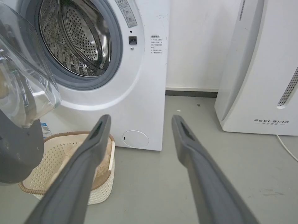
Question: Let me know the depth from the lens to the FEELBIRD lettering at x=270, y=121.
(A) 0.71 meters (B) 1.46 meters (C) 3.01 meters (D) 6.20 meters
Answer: A

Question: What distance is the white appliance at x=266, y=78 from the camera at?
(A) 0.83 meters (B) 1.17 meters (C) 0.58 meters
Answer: C

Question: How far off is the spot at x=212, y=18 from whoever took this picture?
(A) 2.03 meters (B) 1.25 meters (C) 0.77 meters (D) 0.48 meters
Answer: C

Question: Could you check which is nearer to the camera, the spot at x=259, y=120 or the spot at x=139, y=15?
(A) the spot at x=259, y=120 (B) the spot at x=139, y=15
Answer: B

